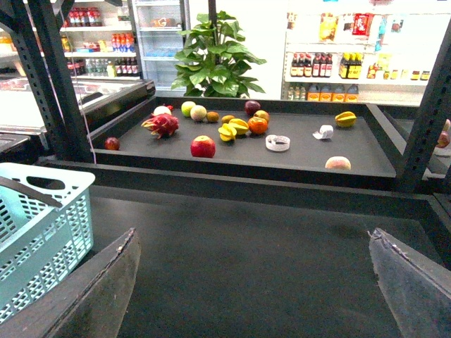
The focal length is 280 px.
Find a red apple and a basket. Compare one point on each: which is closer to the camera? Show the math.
Red apple: at (202, 144), depth ≈ 105.4 cm
Basket: at (46, 239), depth ≈ 50.9 cm
Comparison: 50.9 < 105.4
Closer to the camera: basket
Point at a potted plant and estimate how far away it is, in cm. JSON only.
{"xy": [201, 77], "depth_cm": 228.6}
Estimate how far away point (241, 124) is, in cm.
127.9
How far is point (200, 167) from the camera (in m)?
0.95
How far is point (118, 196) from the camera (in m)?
0.87
